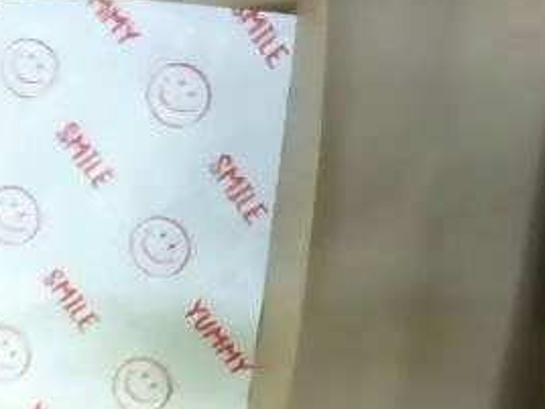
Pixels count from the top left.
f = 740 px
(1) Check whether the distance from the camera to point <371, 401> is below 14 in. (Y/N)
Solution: Y
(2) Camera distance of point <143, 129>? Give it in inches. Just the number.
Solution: 8
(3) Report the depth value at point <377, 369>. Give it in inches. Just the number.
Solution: 9
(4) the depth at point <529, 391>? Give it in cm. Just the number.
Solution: 22
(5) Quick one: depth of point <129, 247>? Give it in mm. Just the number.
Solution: 212
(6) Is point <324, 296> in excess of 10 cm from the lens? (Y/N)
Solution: Y
